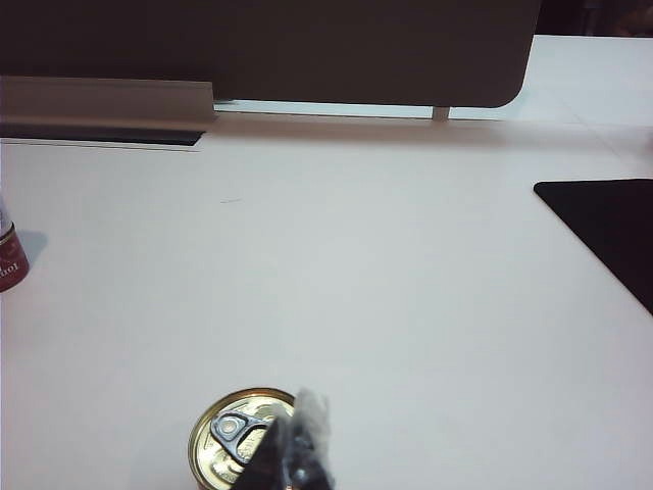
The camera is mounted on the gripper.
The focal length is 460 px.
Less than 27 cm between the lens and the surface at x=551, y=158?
no
